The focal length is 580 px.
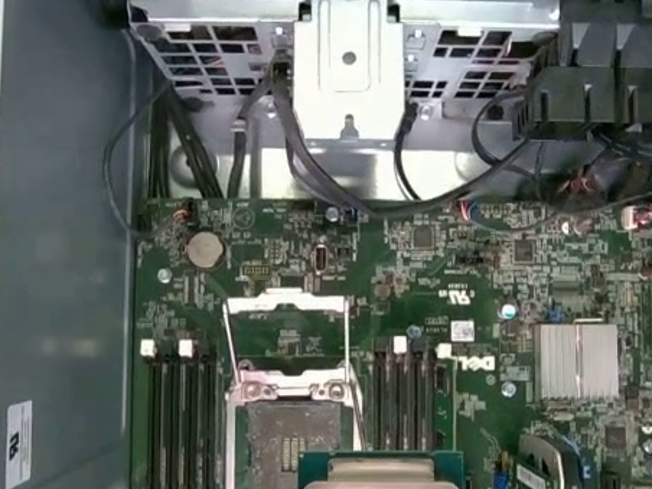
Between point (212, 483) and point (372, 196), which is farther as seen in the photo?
point (372, 196)

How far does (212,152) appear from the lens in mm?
355

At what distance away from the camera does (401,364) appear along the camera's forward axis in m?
0.311

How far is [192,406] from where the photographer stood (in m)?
0.312

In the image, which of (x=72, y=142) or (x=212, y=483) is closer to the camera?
(x=72, y=142)

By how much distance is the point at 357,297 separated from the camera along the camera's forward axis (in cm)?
32.3

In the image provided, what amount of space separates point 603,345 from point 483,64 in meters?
0.165

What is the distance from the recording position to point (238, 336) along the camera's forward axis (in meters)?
0.320

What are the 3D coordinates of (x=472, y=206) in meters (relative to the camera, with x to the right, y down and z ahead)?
(0.080, -0.020, 0.312)

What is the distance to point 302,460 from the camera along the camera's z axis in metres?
0.148

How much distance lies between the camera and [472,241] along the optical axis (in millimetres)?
327

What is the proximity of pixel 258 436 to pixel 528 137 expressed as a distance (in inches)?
8.31

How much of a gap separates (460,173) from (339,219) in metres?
0.080

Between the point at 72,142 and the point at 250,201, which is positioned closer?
the point at 72,142

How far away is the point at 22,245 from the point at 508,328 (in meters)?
0.242

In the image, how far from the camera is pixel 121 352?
311 millimetres

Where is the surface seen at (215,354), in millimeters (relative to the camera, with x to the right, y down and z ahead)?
(-61, 61, 318)

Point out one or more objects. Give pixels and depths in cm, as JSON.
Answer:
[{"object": "cpu cover", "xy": [289, 326], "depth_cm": 32.1}]
